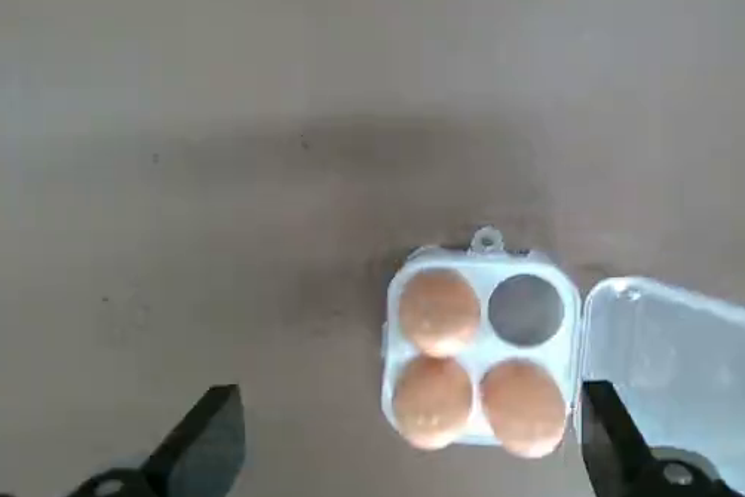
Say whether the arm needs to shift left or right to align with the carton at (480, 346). right
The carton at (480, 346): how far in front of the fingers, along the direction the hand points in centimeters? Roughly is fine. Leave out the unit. 15
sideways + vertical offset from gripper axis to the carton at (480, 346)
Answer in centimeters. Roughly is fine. right by 2, then down by 5
